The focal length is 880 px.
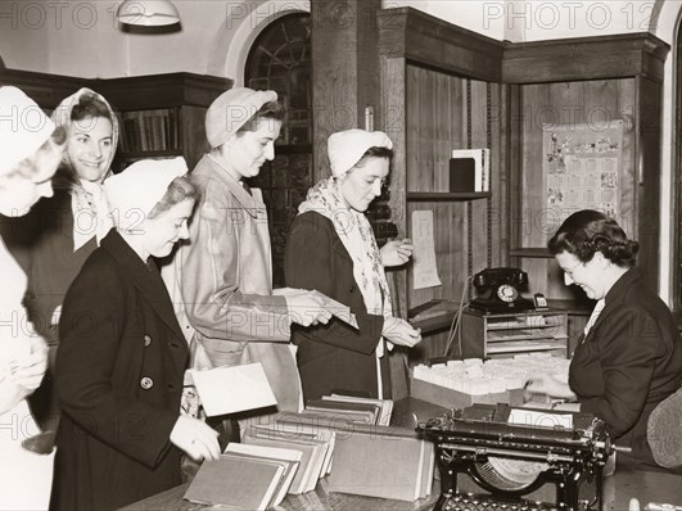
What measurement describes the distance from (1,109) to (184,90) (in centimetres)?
411

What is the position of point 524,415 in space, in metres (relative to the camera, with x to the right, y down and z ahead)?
(0.46, 0.40, 2.18)

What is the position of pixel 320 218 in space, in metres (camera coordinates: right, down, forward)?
(-0.08, -0.14, 3.27)

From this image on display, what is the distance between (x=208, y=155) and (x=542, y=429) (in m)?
1.47

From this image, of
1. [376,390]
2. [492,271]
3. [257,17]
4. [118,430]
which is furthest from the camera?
[257,17]

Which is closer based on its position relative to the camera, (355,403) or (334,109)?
(355,403)

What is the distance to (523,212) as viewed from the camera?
537cm

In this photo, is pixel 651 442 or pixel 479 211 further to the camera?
pixel 479 211

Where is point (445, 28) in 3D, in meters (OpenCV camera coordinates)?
(0.51, -1.10, 4.26)

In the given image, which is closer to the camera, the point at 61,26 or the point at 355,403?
the point at 355,403

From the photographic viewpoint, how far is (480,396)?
343 centimetres

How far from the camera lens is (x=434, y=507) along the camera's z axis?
6.99 ft

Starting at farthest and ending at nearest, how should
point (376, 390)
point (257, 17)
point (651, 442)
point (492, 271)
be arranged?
point (257, 17)
point (492, 271)
point (376, 390)
point (651, 442)

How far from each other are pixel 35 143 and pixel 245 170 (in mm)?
706

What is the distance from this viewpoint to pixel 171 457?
241cm

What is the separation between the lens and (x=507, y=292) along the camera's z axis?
4490mm

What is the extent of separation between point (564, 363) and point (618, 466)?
155 cm

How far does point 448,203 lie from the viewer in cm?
499

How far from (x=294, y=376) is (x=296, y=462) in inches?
36.8

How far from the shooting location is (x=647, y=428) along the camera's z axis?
2808 millimetres

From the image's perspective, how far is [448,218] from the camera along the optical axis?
4997 mm

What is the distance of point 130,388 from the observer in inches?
90.3

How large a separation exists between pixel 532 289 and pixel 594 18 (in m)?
1.67
